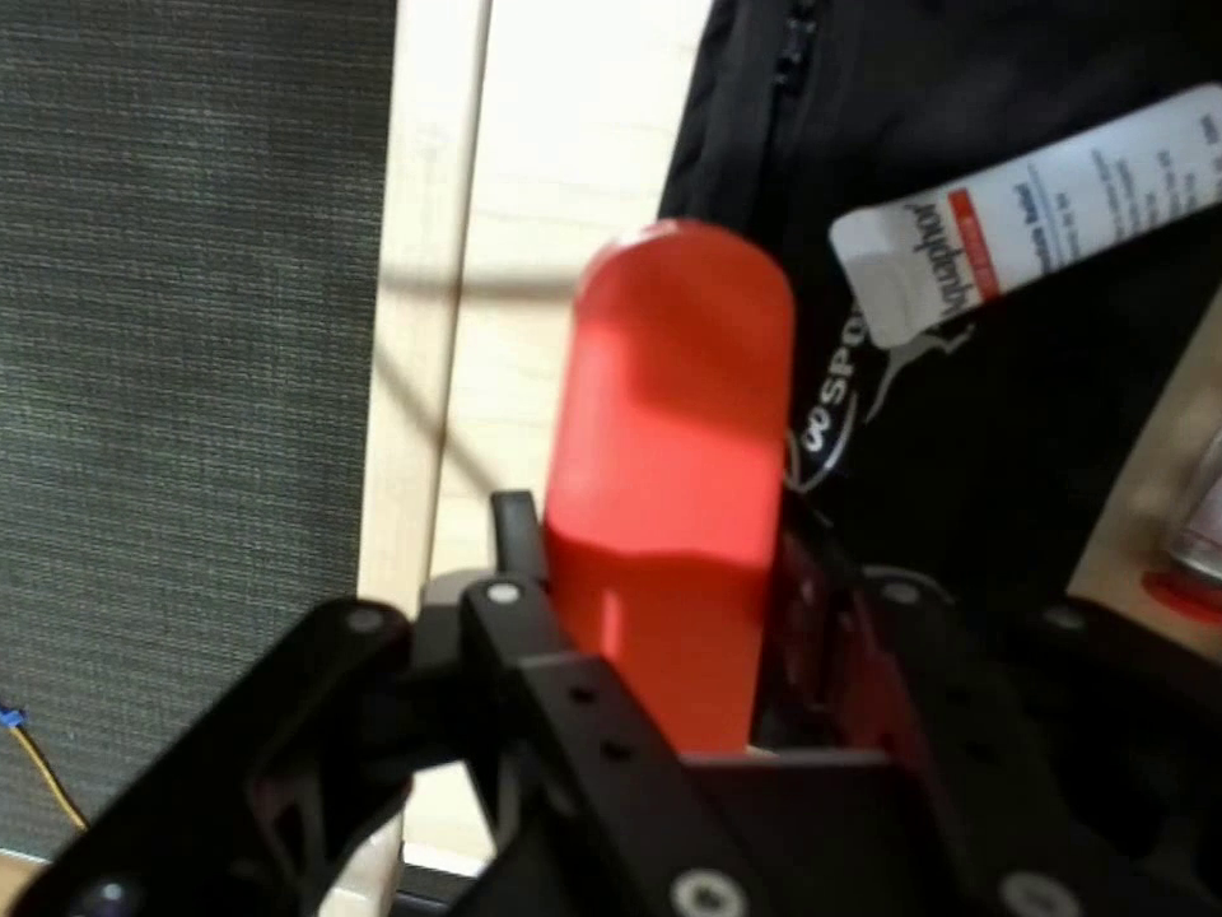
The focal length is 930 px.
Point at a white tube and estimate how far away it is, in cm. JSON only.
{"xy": [1050, 210], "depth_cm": 16.0}
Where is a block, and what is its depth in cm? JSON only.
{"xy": [674, 420], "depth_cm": 14.9}
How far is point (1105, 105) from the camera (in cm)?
16.3
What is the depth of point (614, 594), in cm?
15.3
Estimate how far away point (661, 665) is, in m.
0.156
